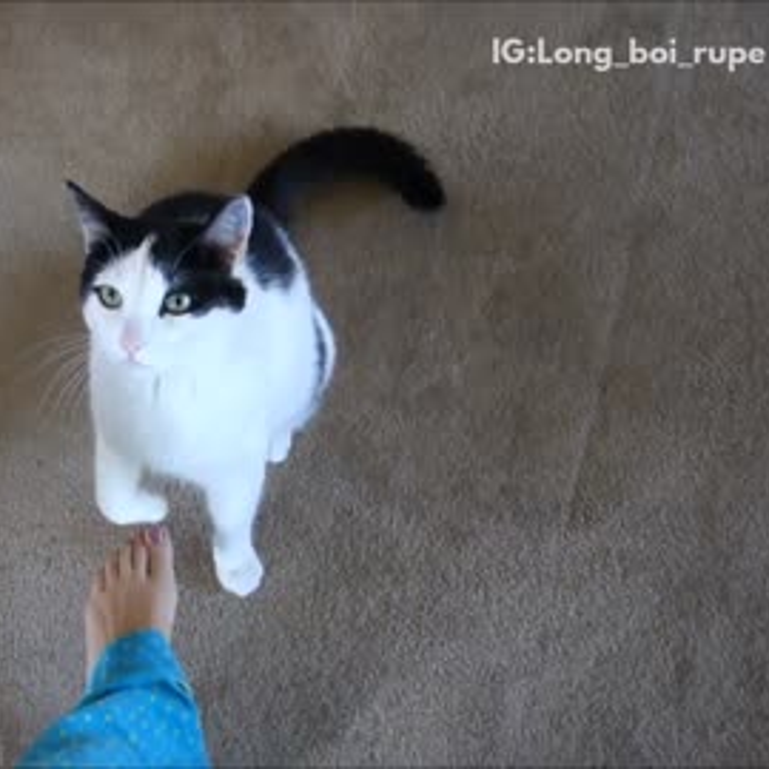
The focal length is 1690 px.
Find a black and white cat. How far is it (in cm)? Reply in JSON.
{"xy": [217, 334], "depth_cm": 117.9}
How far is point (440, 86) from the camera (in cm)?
156.2
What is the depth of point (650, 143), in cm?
152.4
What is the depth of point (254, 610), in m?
1.409
